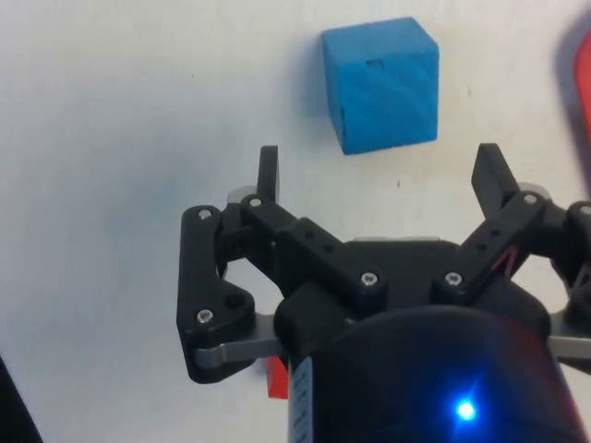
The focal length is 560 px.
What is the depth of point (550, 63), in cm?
32.5
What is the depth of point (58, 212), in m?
0.358
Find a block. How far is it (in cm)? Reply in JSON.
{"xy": [380, 84], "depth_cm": 27.0}
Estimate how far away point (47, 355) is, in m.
0.432
